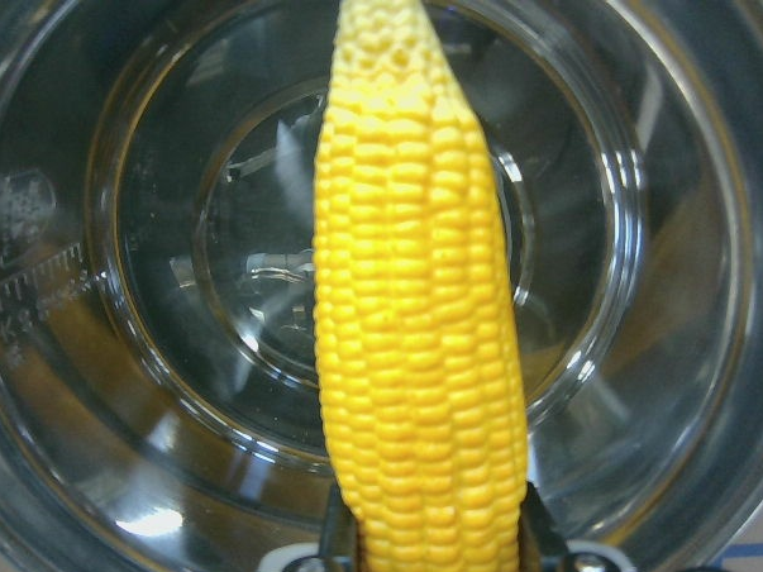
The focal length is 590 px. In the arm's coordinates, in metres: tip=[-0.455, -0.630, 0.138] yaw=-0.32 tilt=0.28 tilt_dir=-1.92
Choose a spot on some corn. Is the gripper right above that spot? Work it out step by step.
Corn: pixel (423, 401)
Spot straight below the gripper: (430, 516)
Gap right in the picture: about -0.004 m
Gap up in the picture: about 0.048 m
Picture right, in the arm's axes = (cos(yaw), sin(yaw)) = (cos(-0.32), sin(-0.32)) = (0.949, -0.315)
Picture up, in the arm's axes = (-sin(yaw), cos(yaw)) = (0.315, 0.949)
Move = gap right * picture right + gap up * picture up = -0.004 * (0.949, -0.315) + 0.048 * (0.315, 0.949) = (0.011, 0.047) m
New position = tip + move = (-0.455, -0.630) + (0.011, 0.047) = (-0.444, -0.583) m
Length of the move = sqrt(0.011^2 + 0.047^2) = 0.048 m
Lined up (within 0.02 m)? 0.048 >= 0.02, so no
